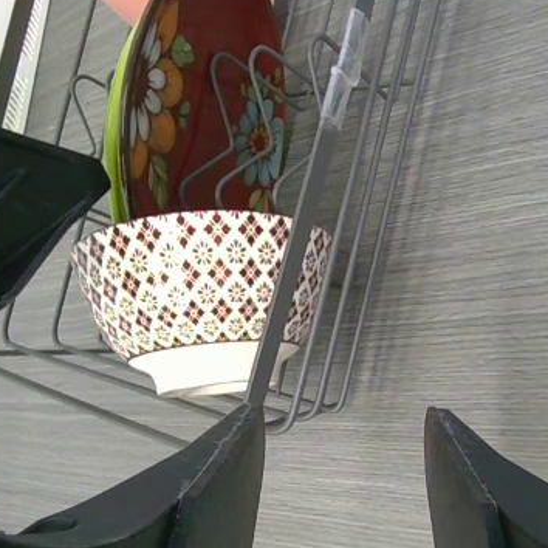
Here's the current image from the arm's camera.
How distant is the plate near (175,138) from the gripper fingertips? Answer in cm. Answer in JSON.
Answer:
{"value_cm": 17.8}
